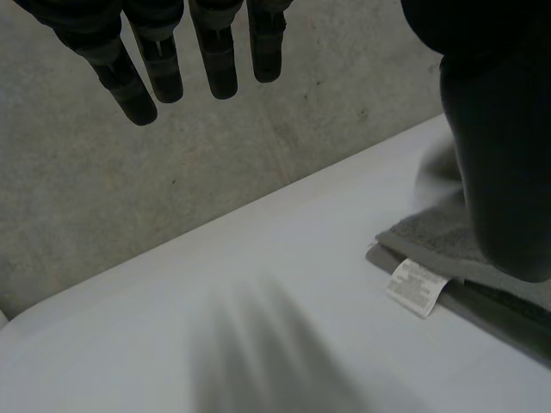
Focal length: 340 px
How far is the white label at x=415, y=288 from me, looking through this camera (centimeters)?

Roughly 27.3 cm.

Under 30 cm from the camera, the grey wall at x=173, y=190?

No.

Is the towel at x=430, y=245 less than 10 cm away from where the picture was taken?

No.

What distance is the point at x=318, y=57 from the camera at (centimeters)?

Roughly 67.6 cm.

If I drew a straight line from the point at x=318, y=57 to the towel at x=430, y=245, how long would it be (centimeters)?

Roughly 51.4 cm.

whats closer to the camera the point at x=294, y=216 or the point at x=95, y=358

The point at x=95, y=358.

Estimate the distance from the camera to the point at x=355, y=266. Use centimeters.

Roughly 33.3 cm.

How do the point at x=34, y=357 and the point at x=221, y=114 compare, which is closer to the camera?

The point at x=34, y=357.

